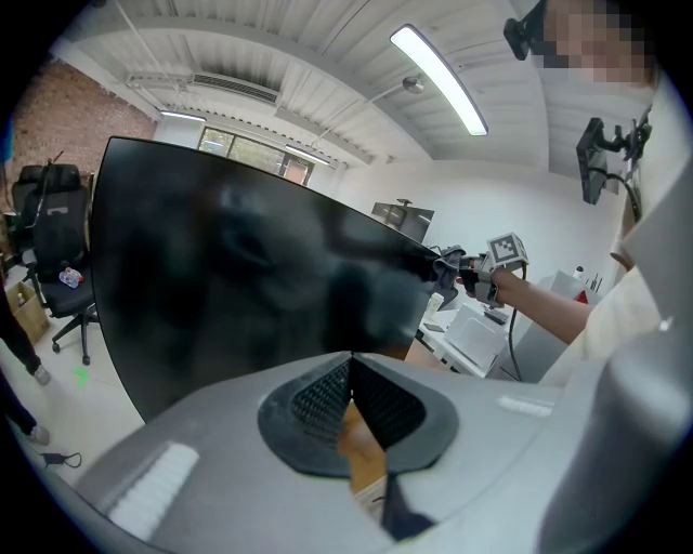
The estimated depth of the black screen located at x=239, y=282 from the camera is 14.9 centimeters.
Weighing the spot at pixel x=335, y=239 against the spot at pixel x=396, y=324 for camera distance, the nearer is the spot at pixel x=335, y=239.
Of the spot at pixel x=500, y=247 and the spot at pixel x=309, y=129, the more remote from the camera is the spot at pixel x=309, y=129.
The distance between the camera and the spot at pixel x=269, y=324 comes out to 18.0 centimeters.
In this image, the spot at pixel x=447, y=137 is behind the spot at pixel x=410, y=295 by roughly 138.1 centimeters.
